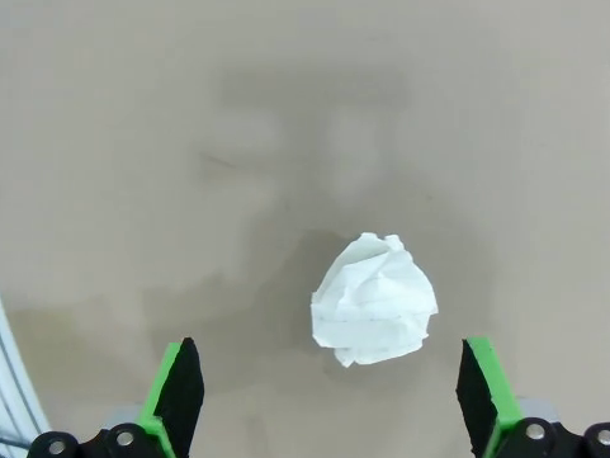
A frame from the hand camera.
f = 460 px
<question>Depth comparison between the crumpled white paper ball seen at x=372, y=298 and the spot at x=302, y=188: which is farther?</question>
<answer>spot at x=302, y=188</answer>
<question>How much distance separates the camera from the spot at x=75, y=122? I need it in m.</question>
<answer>0.186</answer>
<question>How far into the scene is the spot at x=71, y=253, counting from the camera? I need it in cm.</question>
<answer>19.4</answer>
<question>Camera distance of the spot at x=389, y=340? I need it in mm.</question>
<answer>160</answer>
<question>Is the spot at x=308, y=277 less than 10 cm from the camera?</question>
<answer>No.</answer>
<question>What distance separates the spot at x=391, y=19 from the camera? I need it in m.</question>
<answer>0.178</answer>
